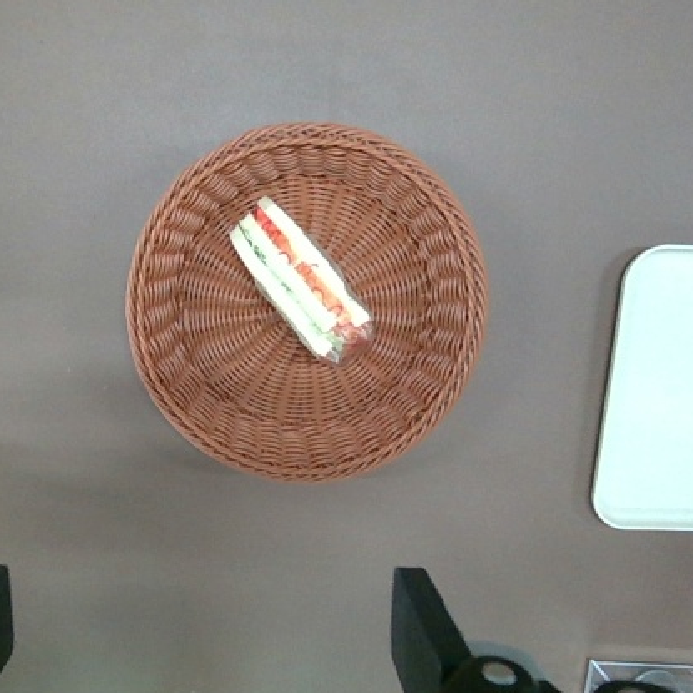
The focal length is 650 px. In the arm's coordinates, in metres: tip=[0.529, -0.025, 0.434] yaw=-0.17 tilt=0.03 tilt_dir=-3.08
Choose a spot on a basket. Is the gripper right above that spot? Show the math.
Basket: pixel (219, 394)
Going straight down, the gripper lands at: (251, 347)
Error right in the image ≈ -0.029 m
Error up in the image ≈ -0.043 m
Image right, in the arm's axes = (cos(yaw), sin(yaw)) = (cos(-0.17), sin(-0.17)) = (0.986, -0.169)
Image up, in the arm's axes = (-sin(yaw), cos(yaw)) = (0.169, 0.986)
Move = error right · image right + error up · image up = -0.029 · (0.986, -0.169) + (-0.043) · (0.169, 0.986) = (-0.036, -0.037) m
Target = tip + move = (0.529, -0.025) + (-0.036, -0.037) = (0.493, -0.062) m
Length of the move = √((-0.036)² + (-0.037)²) = 0.052 m
Lined up (within 0.02 m)? 0.052 ≥ 0.02, so no
